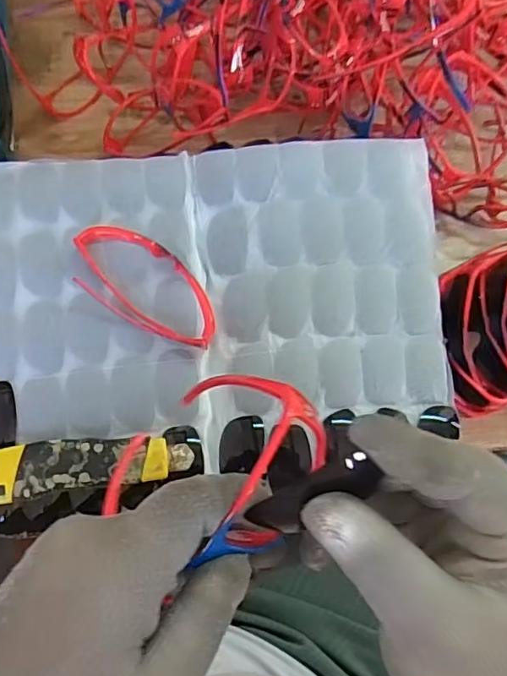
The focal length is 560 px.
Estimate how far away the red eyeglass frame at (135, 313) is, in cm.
42.4
